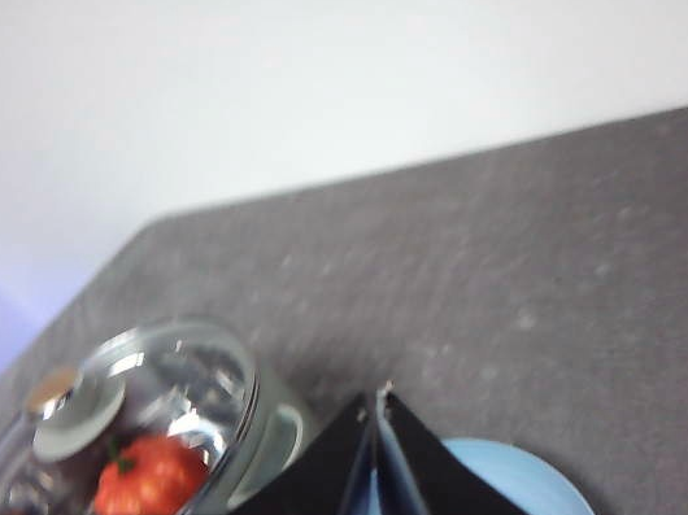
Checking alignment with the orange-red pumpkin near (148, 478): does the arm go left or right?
Left, that's it.
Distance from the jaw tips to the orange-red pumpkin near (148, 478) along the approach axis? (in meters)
Roughly 0.225 meters ahead of the tips.
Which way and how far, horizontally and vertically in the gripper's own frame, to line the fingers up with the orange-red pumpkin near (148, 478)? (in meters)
Move the gripper 0.159 meters to the left and 0.199 meters down.
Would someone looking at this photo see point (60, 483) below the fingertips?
Yes.
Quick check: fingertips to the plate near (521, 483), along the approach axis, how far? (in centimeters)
21.3 centimeters from the fingertips.
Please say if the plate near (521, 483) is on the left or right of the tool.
Hmm, right.
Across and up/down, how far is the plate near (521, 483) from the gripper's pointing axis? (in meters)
To center the plate near (521, 483) on the tool axis, the gripper moves 0.101 meters to the right and 0.195 meters down.
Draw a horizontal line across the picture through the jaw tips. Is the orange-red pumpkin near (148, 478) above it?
No.
